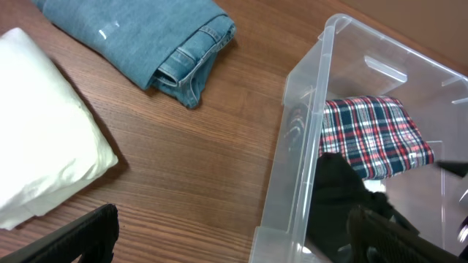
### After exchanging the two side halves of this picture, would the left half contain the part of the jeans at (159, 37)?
No.

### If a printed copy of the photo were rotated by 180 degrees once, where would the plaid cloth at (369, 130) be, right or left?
Left.

